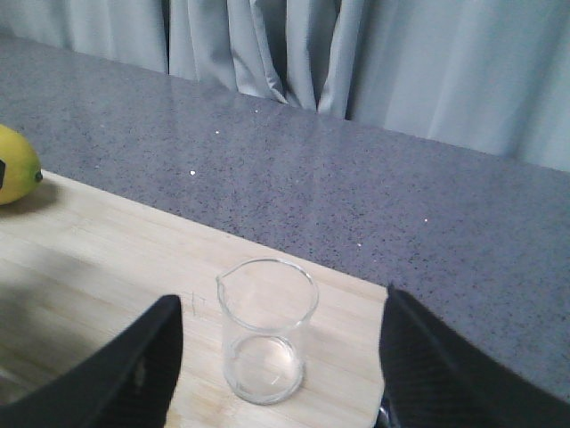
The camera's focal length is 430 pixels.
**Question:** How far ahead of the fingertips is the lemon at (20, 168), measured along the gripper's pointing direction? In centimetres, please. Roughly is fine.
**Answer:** 22

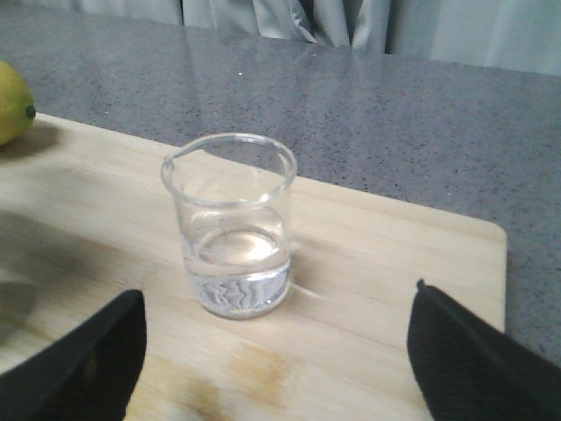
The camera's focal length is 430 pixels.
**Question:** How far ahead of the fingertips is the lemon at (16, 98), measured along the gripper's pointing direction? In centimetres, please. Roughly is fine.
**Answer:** 17

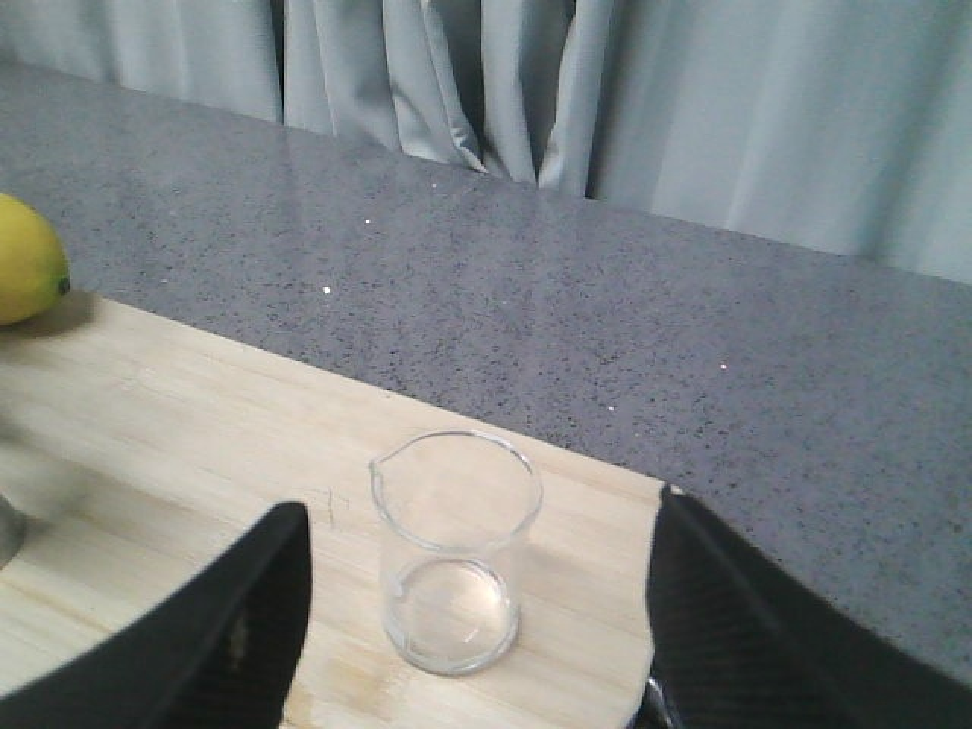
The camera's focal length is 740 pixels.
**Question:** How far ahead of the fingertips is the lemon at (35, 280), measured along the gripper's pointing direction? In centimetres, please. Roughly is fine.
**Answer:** 22

